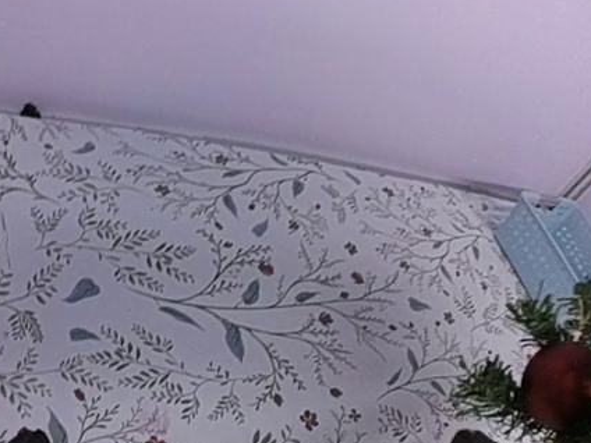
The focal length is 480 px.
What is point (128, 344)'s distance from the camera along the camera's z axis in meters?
0.34

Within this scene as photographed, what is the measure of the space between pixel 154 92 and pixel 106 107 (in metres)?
0.06

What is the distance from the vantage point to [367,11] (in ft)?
1.59

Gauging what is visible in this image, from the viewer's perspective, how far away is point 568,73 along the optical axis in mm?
644

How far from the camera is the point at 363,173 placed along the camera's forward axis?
0.64 m

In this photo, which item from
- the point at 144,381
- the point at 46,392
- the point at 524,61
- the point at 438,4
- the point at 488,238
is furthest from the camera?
the point at 488,238

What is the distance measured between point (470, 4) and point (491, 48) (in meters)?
0.08

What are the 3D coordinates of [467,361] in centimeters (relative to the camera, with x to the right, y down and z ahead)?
(19.4, 15.4, 49.3)

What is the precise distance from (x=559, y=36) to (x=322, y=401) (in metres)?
0.58

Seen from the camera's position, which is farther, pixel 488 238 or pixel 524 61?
pixel 488 238

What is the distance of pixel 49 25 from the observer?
1.285ft

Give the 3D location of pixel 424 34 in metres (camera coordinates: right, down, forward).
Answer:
(0.158, -0.223, 0.528)

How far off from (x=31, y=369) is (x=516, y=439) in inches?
18.79

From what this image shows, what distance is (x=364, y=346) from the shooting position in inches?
17.38

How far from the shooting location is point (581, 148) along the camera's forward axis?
0.82m

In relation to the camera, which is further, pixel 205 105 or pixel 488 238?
pixel 488 238

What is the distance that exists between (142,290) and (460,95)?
495mm

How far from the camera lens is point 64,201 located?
1.282 feet

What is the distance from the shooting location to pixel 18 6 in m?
0.36

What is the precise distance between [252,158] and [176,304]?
228 mm

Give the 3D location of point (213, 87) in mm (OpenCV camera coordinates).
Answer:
(-89, -150, 511)

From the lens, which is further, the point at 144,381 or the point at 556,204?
the point at 556,204

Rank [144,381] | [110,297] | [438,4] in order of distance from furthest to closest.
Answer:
[438,4] > [110,297] > [144,381]
